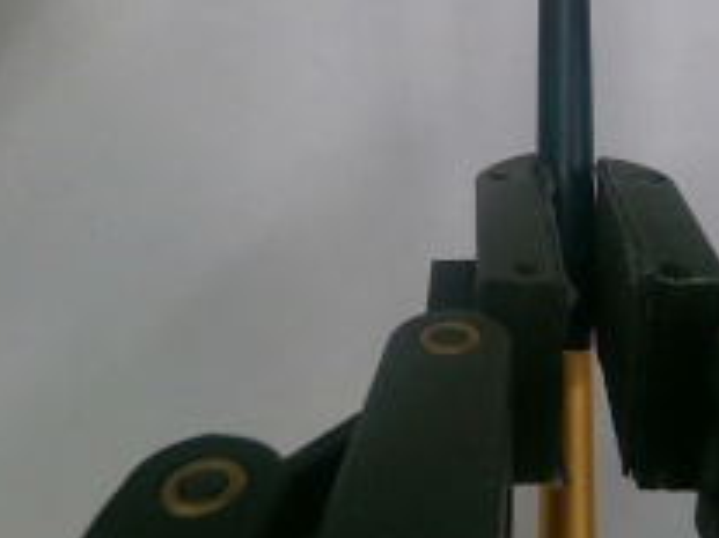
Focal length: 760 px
Question: the depth at the pencil located at (564, 8)?
Answer: 10.9 cm

Question: the depth at pixel (401, 98)?
Answer: 13.9 cm

Question: the depth at pixel (224, 178)?
Answer: 14.1 cm

Question: the depth at pixel (602, 206)?
Answer: 9.5 cm

Question: the depth at pixel (12, 144)?
Answer: 14.5 cm

Question: the depth at pixel (317, 383)?
Answer: 13.5 cm

Question: how far between pixel (401, 98) and the pencil located at (564, 8)
Answer: 3.9 cm

